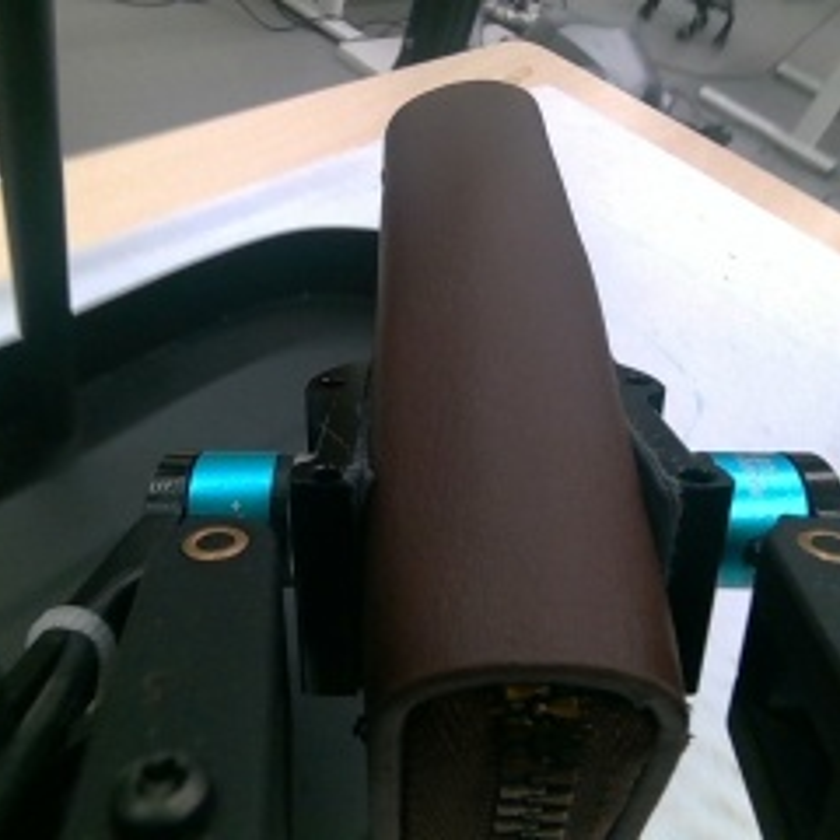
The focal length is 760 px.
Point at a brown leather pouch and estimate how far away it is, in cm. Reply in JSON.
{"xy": [519, 656], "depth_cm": 6.8}
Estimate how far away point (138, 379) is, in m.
0.228
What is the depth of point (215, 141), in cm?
35.5
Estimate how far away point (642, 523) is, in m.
0.083
